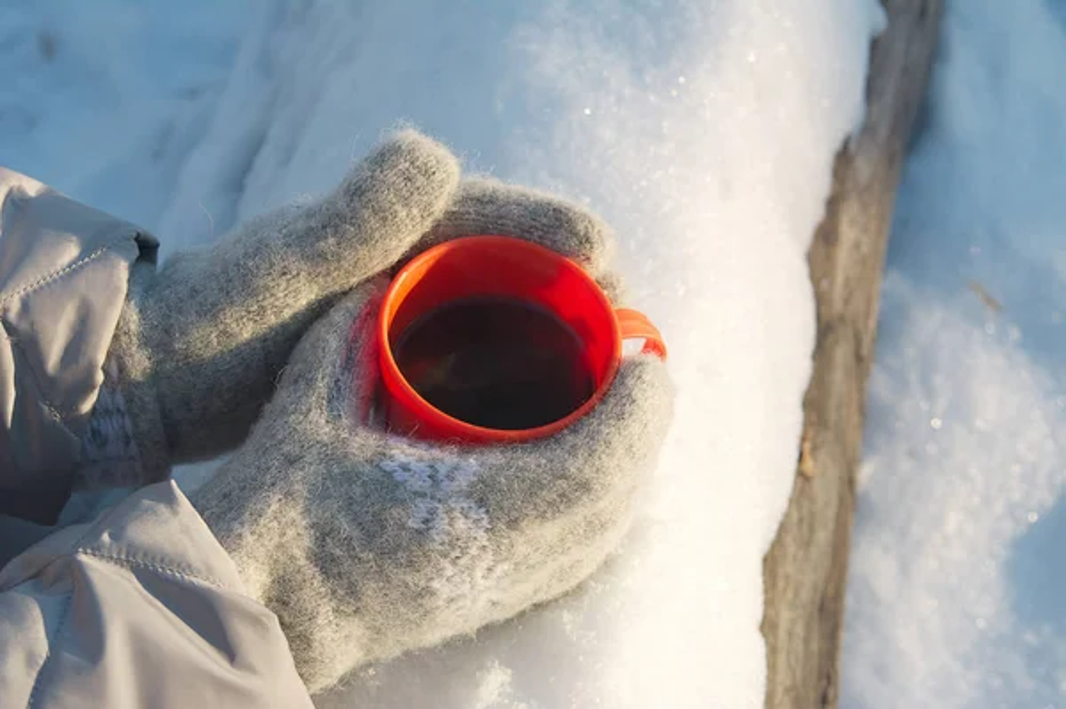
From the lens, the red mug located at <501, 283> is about 0.507 m away.
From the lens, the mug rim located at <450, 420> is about 0.460 m away.
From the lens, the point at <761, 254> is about 0.608 m away.
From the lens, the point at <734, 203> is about 0.610 m away.
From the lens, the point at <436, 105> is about 0.619 m away.
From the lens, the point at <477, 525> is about 0.461 m away.
